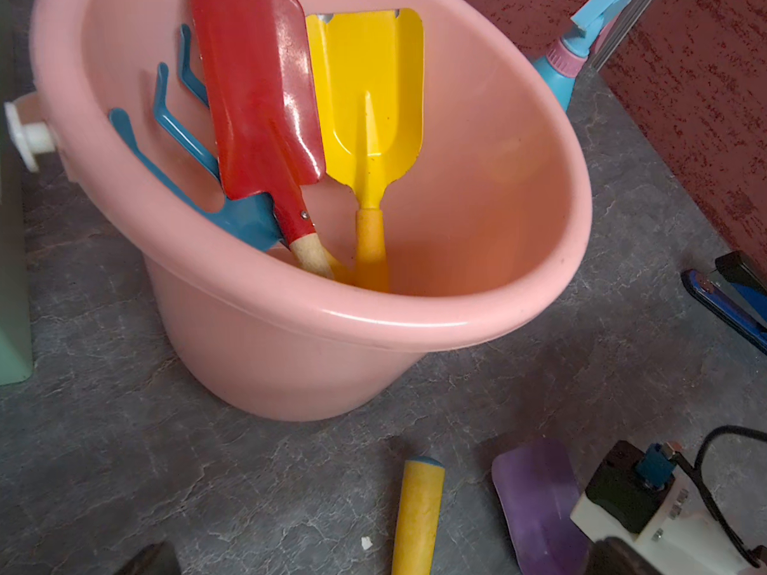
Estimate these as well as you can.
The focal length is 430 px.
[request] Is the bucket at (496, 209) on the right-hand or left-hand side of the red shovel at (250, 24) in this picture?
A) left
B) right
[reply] B
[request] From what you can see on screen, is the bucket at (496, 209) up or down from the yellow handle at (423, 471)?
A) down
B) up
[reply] B
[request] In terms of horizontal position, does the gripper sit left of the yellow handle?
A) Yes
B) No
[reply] A
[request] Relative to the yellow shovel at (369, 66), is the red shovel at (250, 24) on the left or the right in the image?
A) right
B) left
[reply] B
